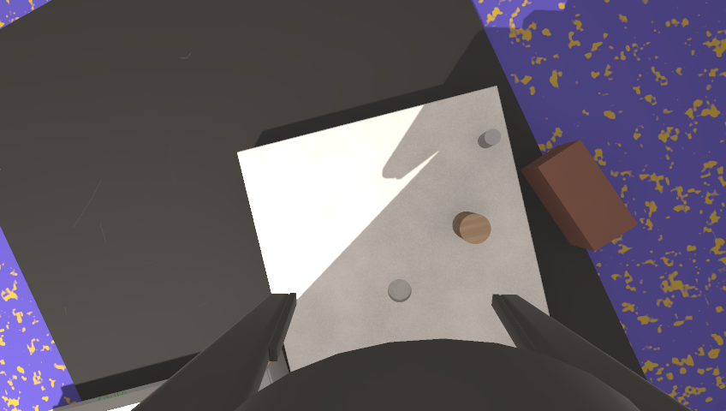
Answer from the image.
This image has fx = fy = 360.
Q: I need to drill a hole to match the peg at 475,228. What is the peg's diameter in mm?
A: 14 mm
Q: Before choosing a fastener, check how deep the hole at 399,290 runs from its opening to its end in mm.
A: 5 mm
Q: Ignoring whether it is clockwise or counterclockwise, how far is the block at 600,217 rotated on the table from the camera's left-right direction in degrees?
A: 56°
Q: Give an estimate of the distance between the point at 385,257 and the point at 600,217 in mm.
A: 105 mm
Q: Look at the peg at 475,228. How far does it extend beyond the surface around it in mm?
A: 20 mm
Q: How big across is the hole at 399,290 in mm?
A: 12 mm
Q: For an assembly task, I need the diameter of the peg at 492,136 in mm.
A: 8 mm
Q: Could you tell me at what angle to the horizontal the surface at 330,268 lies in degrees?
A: 0°
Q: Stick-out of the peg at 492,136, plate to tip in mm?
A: 13 mm
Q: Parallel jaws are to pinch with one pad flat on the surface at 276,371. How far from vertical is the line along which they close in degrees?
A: 90°
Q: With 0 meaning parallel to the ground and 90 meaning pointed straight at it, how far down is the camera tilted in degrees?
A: 85°
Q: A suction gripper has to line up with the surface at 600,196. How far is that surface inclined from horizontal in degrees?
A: 0°
